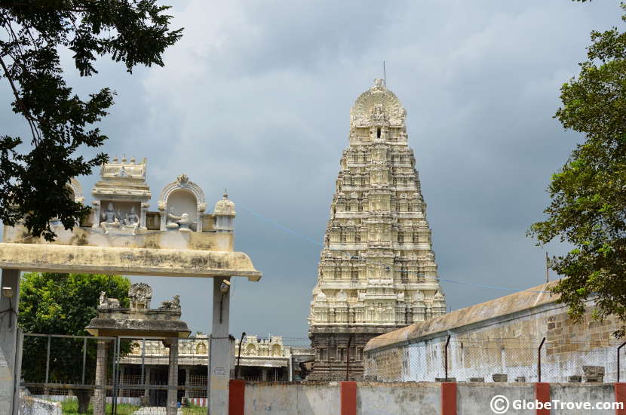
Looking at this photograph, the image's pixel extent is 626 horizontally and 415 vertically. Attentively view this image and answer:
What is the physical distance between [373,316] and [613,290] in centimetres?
5269

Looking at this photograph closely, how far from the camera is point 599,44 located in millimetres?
16281

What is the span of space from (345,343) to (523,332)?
1691 inches

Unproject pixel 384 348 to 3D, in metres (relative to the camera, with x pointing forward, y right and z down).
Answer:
(38.12, 3.31, 6.56)

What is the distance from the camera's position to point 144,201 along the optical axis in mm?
15695

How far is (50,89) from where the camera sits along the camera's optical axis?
1236cm

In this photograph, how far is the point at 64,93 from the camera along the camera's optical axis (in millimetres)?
12688

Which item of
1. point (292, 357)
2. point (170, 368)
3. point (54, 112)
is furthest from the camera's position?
point (292, 357)

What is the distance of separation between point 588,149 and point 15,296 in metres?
11.1

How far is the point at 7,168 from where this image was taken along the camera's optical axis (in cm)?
1249

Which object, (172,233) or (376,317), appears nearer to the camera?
(172,233)

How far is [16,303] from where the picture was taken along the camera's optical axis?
15.0 meters

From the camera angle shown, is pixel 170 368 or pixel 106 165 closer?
pixel 106 165

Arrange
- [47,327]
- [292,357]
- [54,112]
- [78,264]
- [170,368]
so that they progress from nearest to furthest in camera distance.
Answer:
[54,112] → [78,264] → [170,368] → [47,327] → [292,357]

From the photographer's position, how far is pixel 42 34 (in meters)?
13.0

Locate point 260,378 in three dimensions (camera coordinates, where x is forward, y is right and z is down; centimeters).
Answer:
(6144, -392, 1278)

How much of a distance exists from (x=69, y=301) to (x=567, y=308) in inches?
1106

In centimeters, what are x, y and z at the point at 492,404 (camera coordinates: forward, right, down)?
(1620, 355, 389)

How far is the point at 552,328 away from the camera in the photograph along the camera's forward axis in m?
22.2

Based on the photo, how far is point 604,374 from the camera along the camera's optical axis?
1877cm

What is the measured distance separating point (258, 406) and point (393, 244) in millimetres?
54621

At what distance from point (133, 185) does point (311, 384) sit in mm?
5119

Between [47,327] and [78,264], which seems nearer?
[78,264]
